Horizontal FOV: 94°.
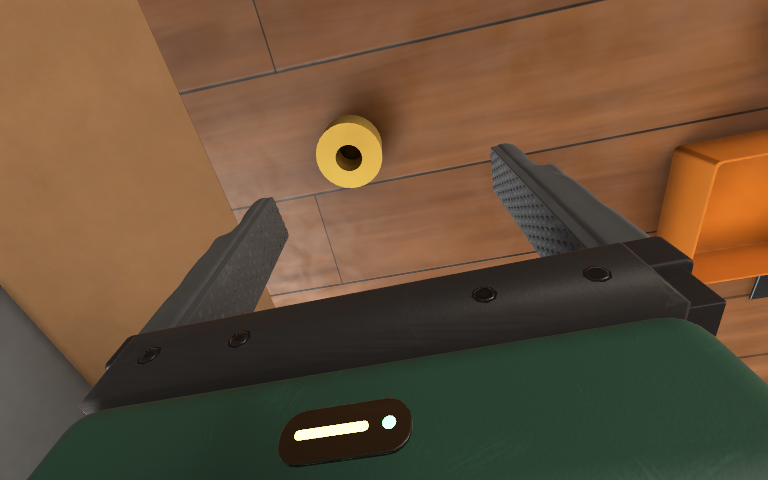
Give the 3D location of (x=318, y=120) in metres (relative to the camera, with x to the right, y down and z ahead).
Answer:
(-0.063, -0.114, 0.342)

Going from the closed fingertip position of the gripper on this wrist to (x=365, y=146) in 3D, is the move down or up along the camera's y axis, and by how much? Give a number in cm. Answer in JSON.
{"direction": "up", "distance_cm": 5.9}

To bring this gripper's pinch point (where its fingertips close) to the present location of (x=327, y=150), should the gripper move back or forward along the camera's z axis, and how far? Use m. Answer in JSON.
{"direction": "forward", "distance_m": 0.134}

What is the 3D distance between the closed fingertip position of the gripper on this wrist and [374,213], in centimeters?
20.7

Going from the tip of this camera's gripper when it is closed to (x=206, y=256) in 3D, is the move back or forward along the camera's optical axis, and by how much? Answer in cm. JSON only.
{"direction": "back", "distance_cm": 4.6}

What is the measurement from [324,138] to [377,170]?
2.16 inches

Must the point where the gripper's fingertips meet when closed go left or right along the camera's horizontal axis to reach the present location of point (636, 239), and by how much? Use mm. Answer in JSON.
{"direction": "right", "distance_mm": 63}

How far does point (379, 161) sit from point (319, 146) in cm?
5.5

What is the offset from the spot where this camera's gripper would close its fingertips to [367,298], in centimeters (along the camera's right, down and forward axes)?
(-0.3, 3.6, -10.9)

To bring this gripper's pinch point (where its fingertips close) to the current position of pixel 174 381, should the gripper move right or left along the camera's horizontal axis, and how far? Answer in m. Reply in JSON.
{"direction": "left", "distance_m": 0.039}

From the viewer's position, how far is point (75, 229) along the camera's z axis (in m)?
1.202

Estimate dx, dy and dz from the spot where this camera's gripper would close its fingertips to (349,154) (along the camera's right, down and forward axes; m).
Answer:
(-0.034, -0.061, 0.171)

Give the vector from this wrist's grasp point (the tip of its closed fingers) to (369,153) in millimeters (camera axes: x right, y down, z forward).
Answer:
(-13, -54, 135)

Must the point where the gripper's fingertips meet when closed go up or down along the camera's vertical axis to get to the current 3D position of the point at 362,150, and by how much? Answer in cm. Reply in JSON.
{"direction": "up", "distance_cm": 5.6}

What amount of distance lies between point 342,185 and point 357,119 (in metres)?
0.061

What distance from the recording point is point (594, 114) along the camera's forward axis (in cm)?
34.2

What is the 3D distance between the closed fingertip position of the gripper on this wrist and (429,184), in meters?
0.200

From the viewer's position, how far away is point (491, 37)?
12.18 inches

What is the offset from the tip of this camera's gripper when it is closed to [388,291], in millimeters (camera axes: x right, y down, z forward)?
(1, 35, -108)

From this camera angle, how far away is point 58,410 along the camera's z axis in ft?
4.698
